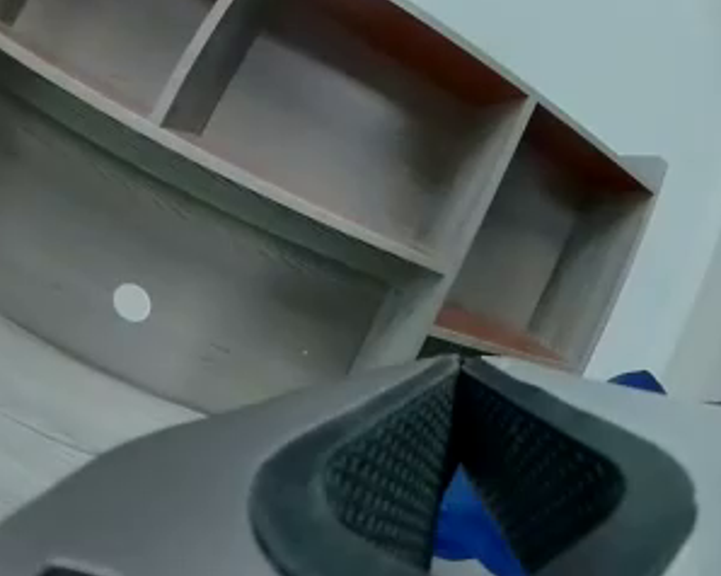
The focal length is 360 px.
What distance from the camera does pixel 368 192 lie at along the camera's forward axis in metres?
0.458

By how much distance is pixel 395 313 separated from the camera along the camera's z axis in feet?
1.493

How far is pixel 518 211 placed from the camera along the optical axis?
50.2cm

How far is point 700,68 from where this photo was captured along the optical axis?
469mm

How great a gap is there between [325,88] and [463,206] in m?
0.225

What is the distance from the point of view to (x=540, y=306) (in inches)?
22.08

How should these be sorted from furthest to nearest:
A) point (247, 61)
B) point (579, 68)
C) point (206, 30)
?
point (579, 68) > point (247, 61) > point (206, 30)

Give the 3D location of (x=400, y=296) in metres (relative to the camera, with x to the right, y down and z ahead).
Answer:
(0.049, 0.011, 0.461)

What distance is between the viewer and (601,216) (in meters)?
0.477

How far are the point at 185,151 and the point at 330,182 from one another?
0.192 meters

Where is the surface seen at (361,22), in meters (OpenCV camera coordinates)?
(-0.013, -0.291, 0.343)

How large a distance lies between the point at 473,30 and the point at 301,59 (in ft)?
0.797

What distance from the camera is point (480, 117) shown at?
408 millimetres

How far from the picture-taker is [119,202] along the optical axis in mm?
422

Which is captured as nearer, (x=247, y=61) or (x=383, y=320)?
(x=247, y=61)

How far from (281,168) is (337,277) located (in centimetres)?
15.5

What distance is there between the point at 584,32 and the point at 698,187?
476 millimetres

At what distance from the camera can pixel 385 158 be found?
447 millimetres

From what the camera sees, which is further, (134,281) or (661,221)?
(661,221)

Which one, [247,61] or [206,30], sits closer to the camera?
[206,30]

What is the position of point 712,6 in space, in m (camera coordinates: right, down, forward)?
(0.801, -0.625, 0.416)

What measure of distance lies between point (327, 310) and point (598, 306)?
0.374 metres

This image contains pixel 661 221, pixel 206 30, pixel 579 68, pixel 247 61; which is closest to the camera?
pixel 206 30
